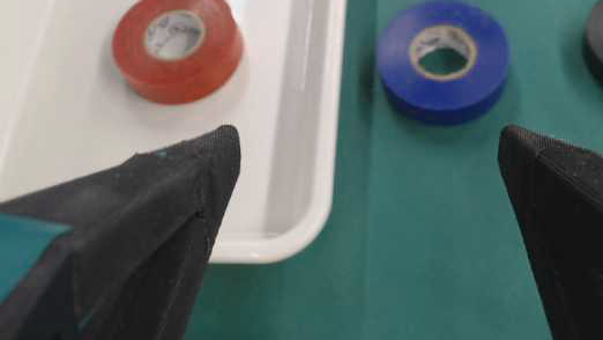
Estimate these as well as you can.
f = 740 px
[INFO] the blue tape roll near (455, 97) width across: 7 centimeters
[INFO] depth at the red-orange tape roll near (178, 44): 45 centimeters
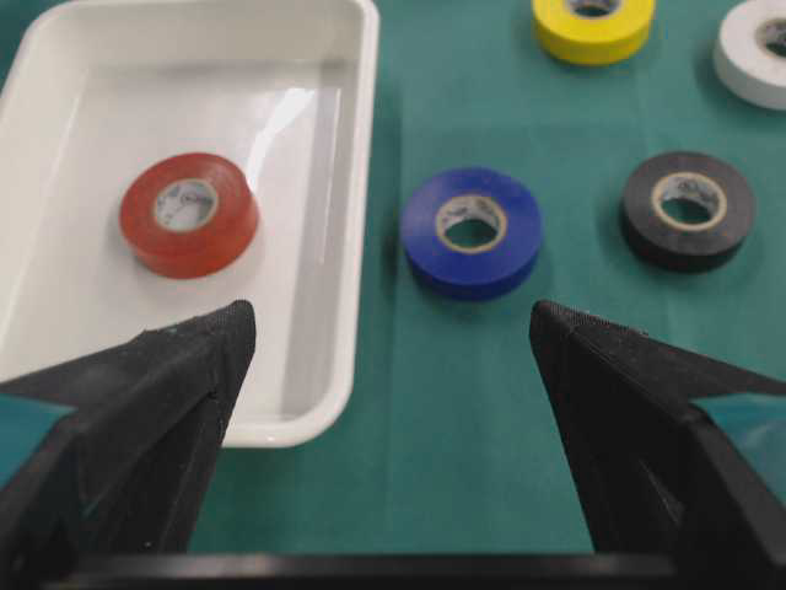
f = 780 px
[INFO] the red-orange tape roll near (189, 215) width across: 7 centimeters
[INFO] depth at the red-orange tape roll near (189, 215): 45 centimeters
